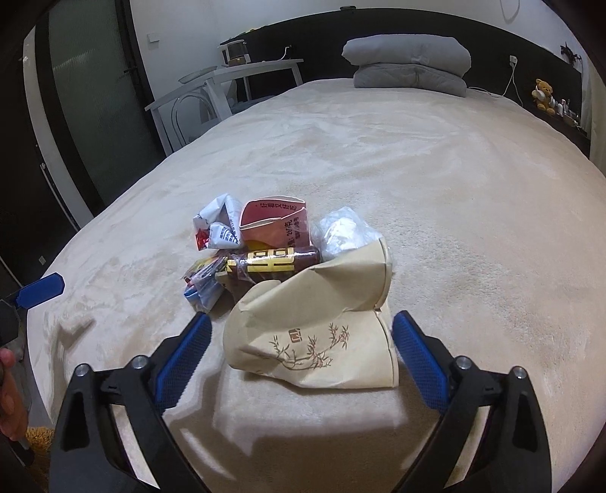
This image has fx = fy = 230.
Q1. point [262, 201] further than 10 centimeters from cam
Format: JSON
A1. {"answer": true}

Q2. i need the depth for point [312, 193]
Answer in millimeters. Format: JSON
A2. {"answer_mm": 228}

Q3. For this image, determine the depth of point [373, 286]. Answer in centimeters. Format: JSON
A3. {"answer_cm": 10.3}

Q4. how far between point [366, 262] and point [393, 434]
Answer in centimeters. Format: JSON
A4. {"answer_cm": 8.6}

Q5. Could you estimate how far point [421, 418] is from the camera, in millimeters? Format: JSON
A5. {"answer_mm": 81}

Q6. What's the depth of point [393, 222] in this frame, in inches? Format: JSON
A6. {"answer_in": 7.1}

